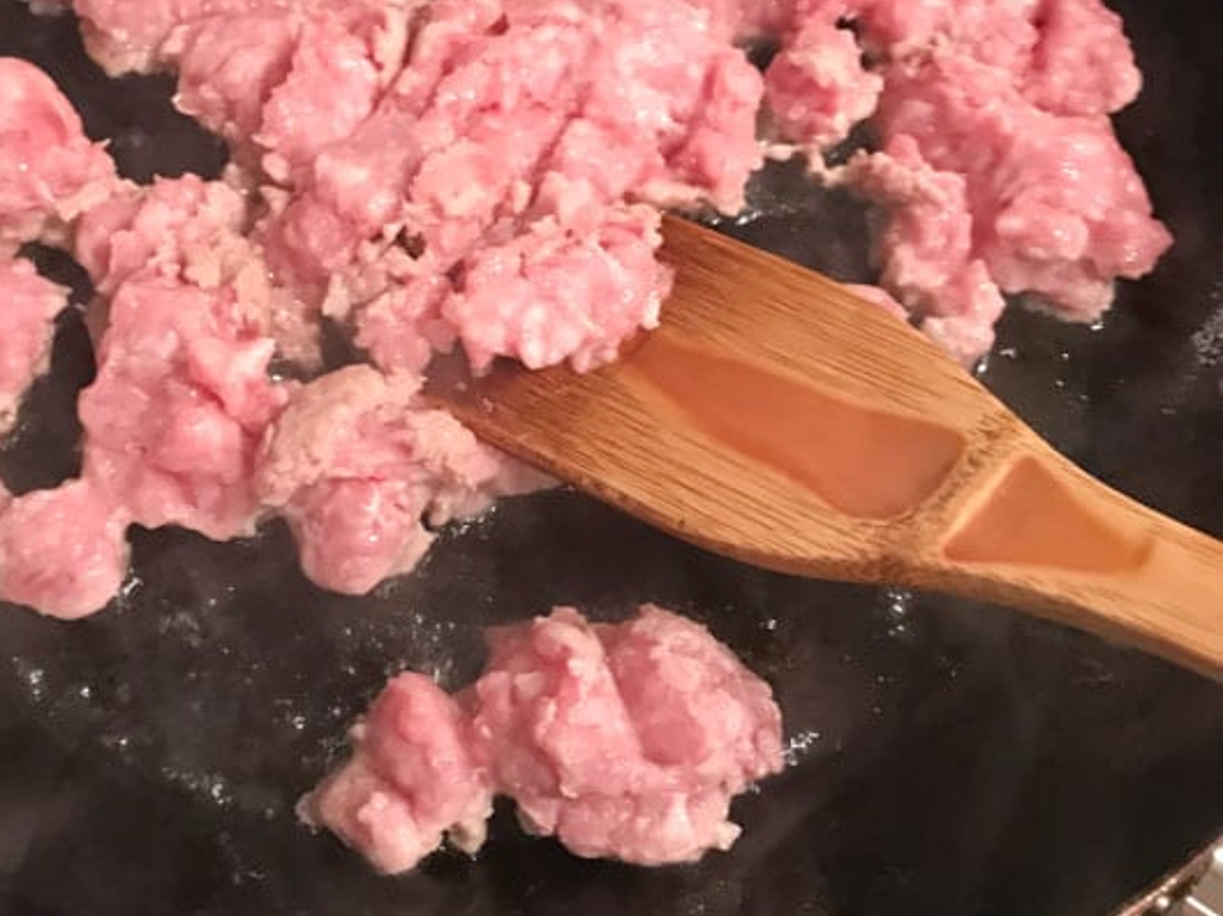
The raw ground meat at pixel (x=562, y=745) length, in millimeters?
close to 83 mm
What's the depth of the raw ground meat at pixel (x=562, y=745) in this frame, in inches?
Estimated at 16.4 in.
